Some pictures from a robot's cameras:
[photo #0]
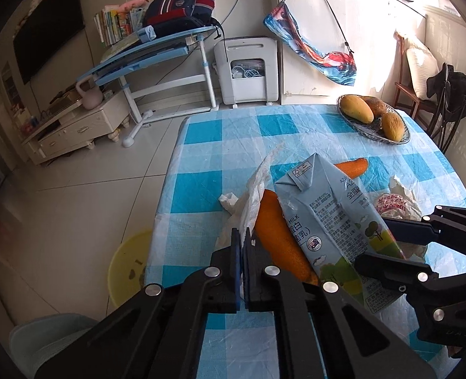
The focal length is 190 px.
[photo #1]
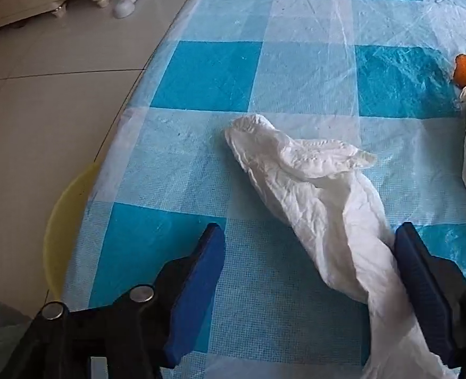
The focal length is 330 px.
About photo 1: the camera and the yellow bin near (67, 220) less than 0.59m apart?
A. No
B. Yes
B
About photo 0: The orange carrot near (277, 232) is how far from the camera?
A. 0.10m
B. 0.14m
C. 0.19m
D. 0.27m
B
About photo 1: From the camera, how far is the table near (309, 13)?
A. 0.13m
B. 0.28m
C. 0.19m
C
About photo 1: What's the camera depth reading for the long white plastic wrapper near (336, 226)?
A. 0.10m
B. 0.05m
A
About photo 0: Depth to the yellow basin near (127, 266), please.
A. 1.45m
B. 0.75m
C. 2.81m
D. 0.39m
D
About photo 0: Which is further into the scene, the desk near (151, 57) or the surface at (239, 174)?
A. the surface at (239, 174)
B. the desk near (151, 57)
B
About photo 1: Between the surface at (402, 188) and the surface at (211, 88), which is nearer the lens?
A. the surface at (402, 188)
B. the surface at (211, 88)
A
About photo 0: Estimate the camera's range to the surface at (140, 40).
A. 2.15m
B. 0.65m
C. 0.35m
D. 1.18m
B
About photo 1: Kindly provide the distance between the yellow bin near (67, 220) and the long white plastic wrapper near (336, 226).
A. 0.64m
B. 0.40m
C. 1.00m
B
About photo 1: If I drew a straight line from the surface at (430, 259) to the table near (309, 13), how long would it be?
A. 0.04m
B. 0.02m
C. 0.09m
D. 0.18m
D
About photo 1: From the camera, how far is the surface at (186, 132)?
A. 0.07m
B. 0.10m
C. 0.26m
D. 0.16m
D
